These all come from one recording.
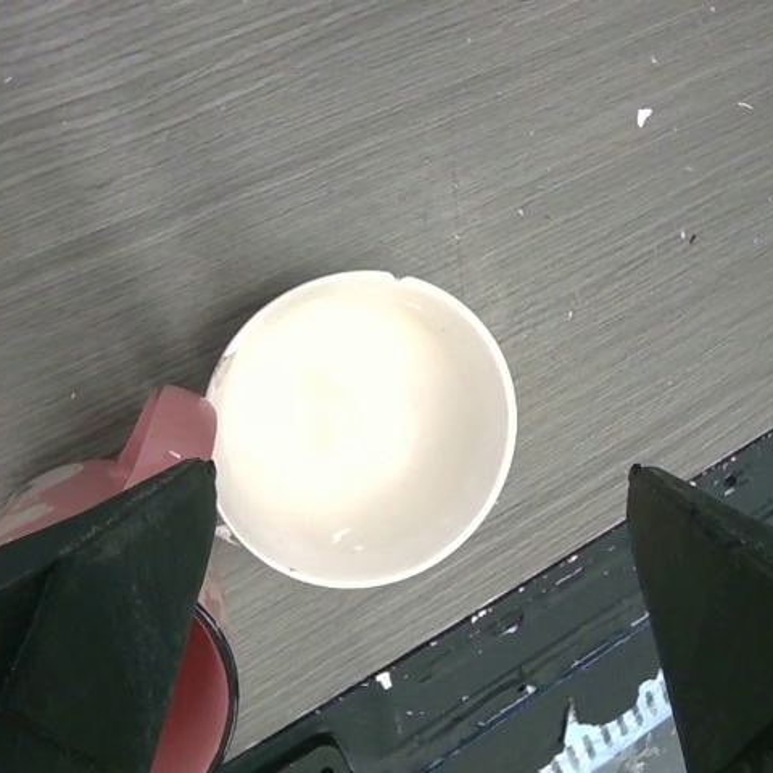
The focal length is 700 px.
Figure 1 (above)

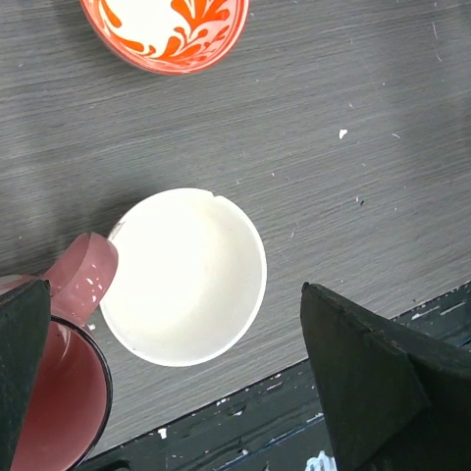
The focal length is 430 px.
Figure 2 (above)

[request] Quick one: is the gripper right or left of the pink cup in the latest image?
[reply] right
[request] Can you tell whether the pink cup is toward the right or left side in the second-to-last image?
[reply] left
